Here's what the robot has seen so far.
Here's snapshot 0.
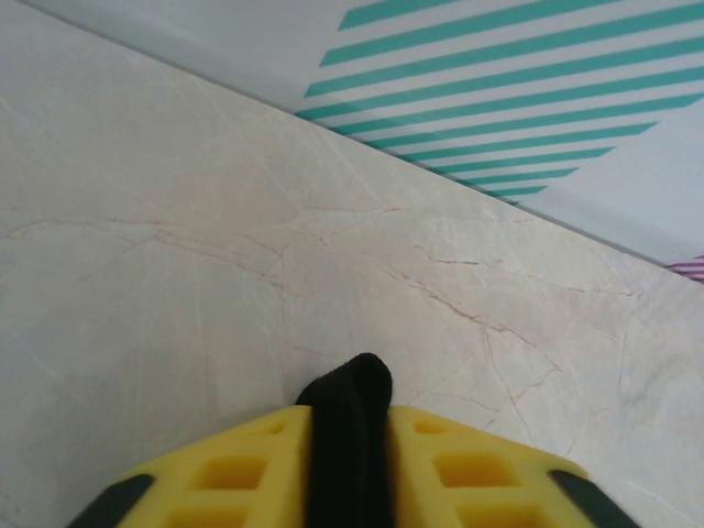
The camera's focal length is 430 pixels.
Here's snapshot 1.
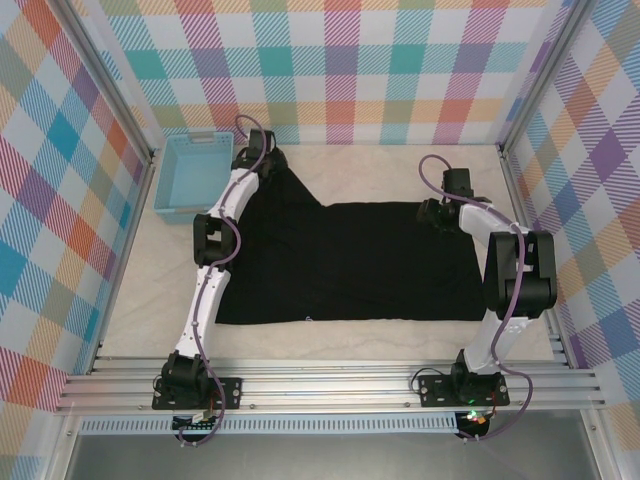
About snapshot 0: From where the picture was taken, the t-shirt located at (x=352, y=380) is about 9.7 cm away.
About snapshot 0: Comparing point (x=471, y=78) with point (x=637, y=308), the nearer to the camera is point (x=471, y=78).
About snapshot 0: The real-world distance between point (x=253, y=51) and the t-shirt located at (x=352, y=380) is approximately 8.5 cm.
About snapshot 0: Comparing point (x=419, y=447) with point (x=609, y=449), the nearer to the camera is point (x=419, y=447).
